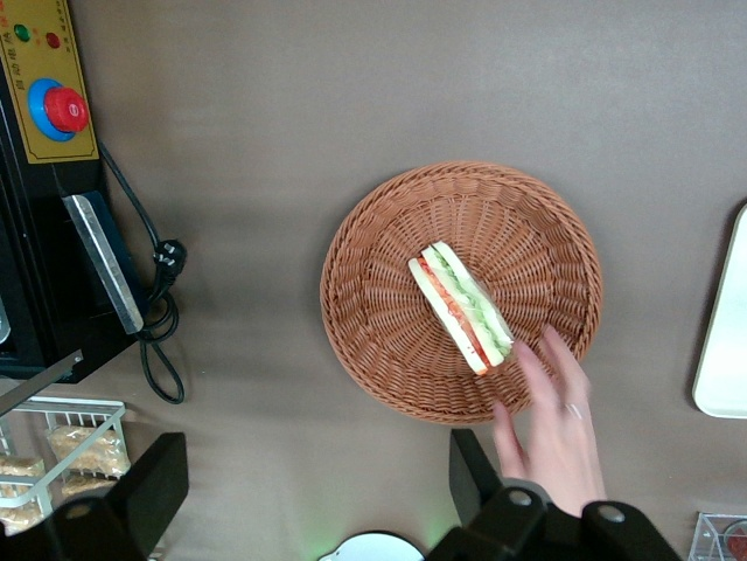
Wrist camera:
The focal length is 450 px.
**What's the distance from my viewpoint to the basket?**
Approximately 49.0 centimetres

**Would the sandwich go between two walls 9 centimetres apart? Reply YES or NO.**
YES

